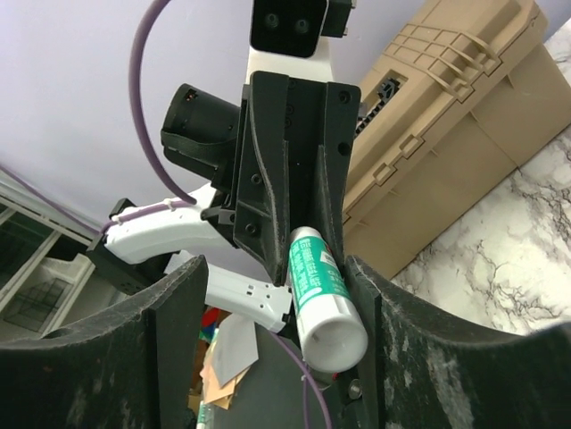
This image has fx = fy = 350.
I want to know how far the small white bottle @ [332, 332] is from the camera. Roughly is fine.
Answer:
It's about 10 centimetres away.
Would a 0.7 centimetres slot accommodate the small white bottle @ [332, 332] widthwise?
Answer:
No.
